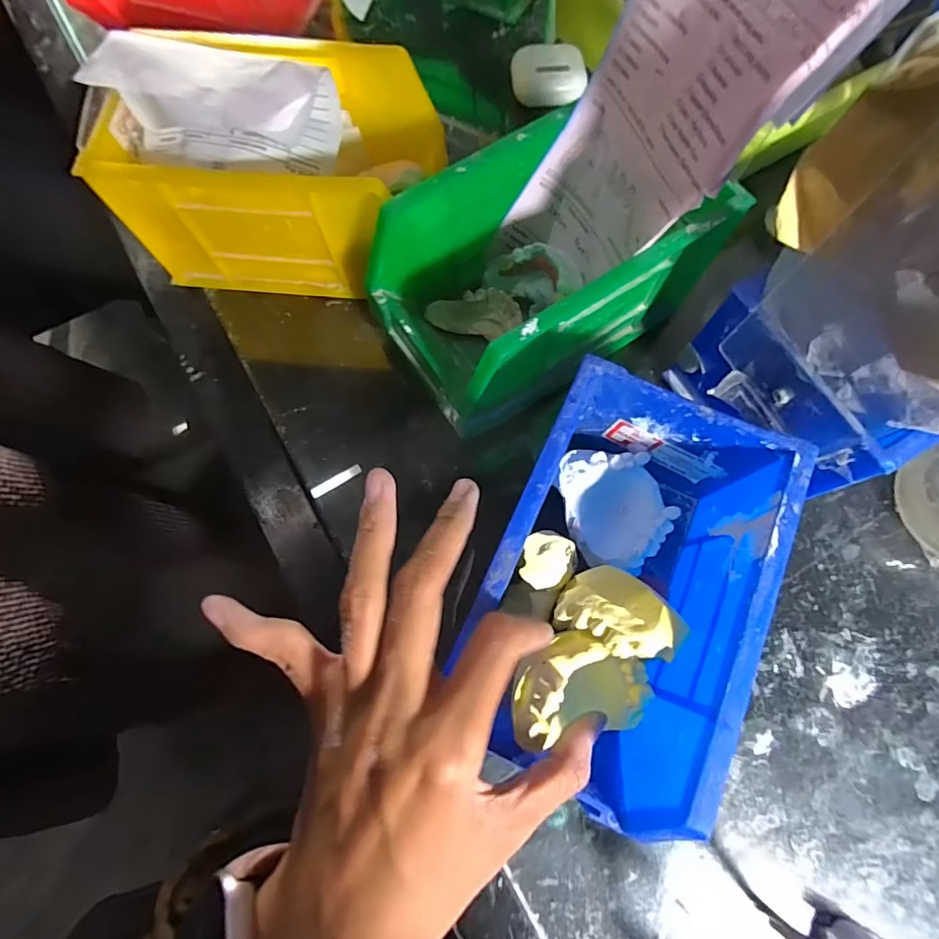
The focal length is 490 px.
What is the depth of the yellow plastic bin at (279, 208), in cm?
28.5
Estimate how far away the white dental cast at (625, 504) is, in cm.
24.5
